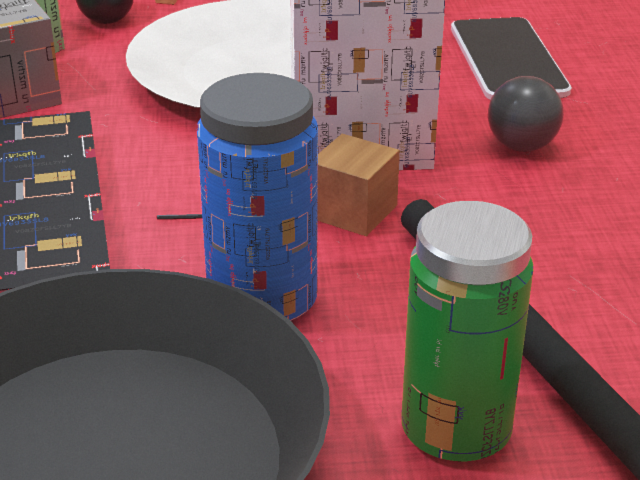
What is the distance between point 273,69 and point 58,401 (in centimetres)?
44.2

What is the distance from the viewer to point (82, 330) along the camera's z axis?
2.330ft

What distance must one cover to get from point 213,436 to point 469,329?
0.535 ft

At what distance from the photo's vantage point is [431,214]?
59.9 centimetres

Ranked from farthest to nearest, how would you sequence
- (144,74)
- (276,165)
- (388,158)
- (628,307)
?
1. (144,74)
2. (388,158)
3. (628,307)
4. (276,165)

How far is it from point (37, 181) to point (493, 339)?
15.27 inches

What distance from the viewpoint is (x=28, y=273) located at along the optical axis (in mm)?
743

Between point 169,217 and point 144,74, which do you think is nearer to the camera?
point 169,217

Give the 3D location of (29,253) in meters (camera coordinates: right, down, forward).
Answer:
(-0.187, 0.009, 0.762)

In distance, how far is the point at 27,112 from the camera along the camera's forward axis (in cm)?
97.1

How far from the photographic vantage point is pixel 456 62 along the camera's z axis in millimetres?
1052

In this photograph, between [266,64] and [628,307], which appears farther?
[266,64]

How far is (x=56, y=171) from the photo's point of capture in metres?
0.846

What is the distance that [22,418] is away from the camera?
2.179 ft

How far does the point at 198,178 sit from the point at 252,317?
0.737ft

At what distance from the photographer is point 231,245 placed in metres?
0.701

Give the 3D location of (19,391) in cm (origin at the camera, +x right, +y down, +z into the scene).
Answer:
(-17.4, 8.8, 68.3)
